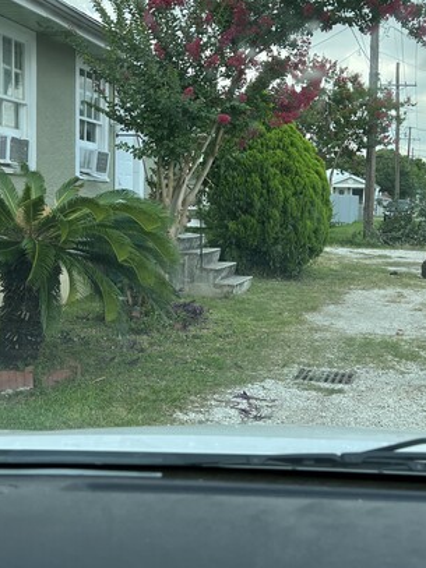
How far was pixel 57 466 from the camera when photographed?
1.94m

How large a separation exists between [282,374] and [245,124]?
12.7 ft

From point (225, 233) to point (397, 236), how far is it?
1305 cm

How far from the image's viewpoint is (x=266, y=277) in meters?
14.5

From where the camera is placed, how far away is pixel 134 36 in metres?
9.37

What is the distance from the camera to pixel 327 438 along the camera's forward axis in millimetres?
2391

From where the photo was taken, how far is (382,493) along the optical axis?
68.9 inches

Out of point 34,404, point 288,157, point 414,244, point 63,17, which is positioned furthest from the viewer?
point 414,244

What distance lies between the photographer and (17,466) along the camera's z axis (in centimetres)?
195

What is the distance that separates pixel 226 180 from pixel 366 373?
21.7ft

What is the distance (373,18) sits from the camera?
998 cm

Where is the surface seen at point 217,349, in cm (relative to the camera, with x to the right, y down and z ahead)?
(4, 66, 832)

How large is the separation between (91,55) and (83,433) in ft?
29.8

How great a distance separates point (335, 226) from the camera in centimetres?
3852

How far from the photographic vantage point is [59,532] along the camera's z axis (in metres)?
1.54

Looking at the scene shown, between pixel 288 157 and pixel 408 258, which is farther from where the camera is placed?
pixel 408 258

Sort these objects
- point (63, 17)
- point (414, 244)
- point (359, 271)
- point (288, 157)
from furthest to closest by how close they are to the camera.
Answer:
1. point (414, 244)
2. point (359, 271)
3. point (288, 157)
4. point (63, 17)

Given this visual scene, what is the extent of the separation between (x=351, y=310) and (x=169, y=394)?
5355 millimetres

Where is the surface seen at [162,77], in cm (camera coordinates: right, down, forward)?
(-58, -237, 926)

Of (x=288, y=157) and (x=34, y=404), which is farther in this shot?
(x=288, y=157)

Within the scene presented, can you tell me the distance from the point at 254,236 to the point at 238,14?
505cm

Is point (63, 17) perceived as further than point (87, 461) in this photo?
Yes

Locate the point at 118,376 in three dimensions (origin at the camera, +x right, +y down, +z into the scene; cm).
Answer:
(-81, 79, 708)
